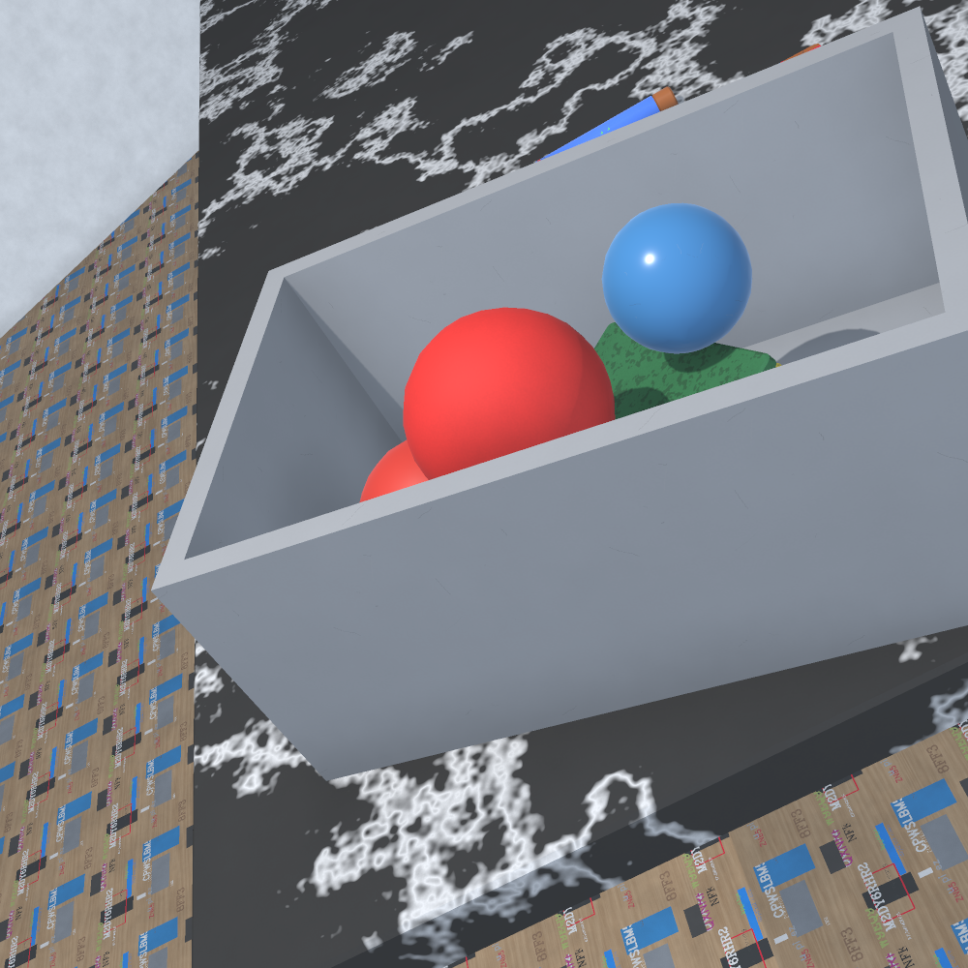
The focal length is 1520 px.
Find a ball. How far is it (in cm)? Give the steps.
Location: (677, 278)
Edges: (602, 278), (751, 278)
Size in the image = 751 - 602 = 149 px
Real size: about 5.5 cm
Depth = focal length * real size / size in the image = 1520 * 5.5 / 149 = 56.1 cm
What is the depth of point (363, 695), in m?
0.576
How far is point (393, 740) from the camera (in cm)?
59.3
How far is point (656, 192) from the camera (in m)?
0.631
